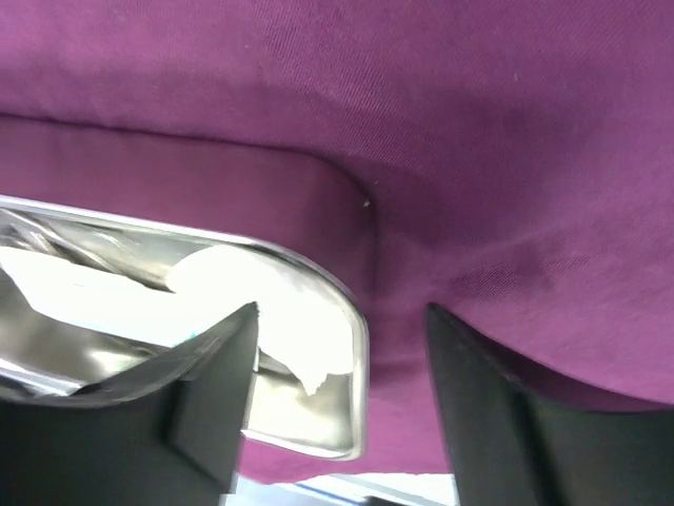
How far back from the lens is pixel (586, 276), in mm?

131 mm from the camera.

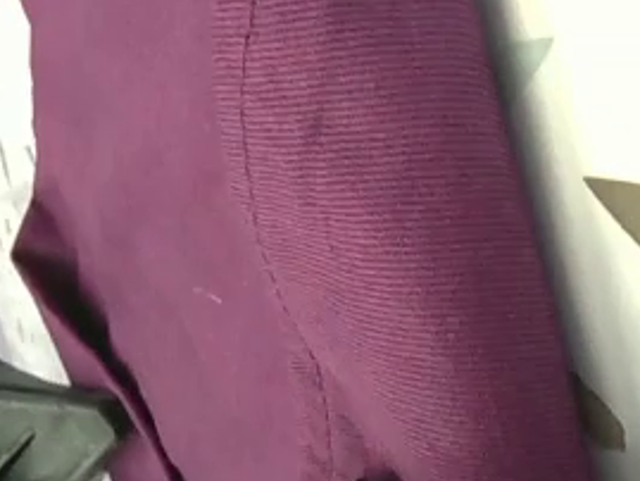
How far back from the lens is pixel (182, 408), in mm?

258 mm from the camera.

